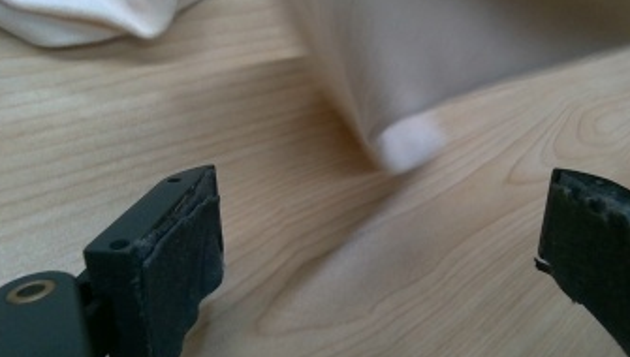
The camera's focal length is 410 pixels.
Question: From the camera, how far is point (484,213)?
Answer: 0.159 m

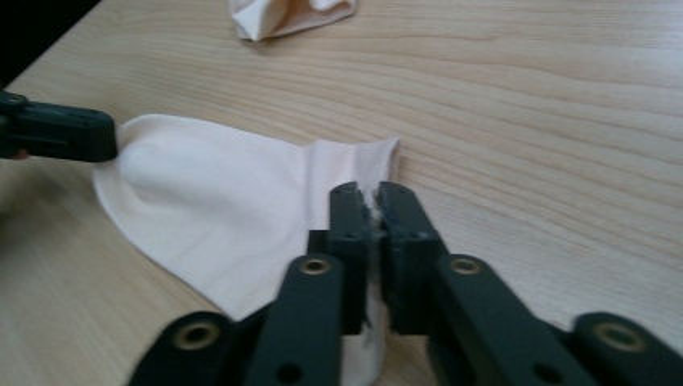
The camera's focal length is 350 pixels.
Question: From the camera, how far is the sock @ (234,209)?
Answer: 0.156 m

